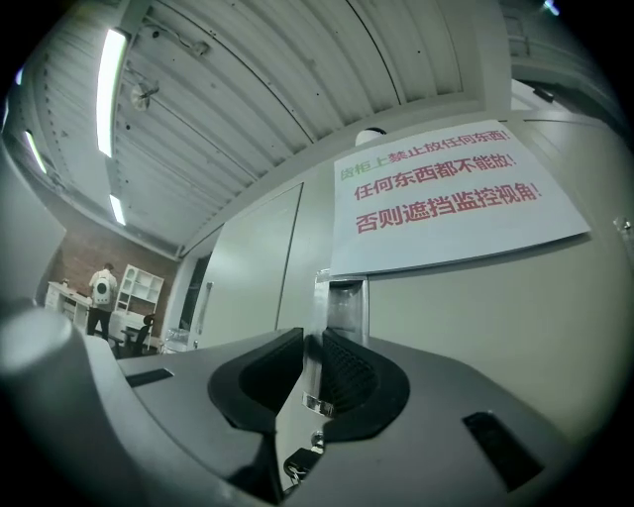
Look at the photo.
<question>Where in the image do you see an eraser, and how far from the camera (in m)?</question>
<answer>I don't see any eraser in this image.</answer>
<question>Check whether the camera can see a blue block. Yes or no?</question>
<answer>no</answer>
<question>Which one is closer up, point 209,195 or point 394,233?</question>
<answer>point 394,233</answer>
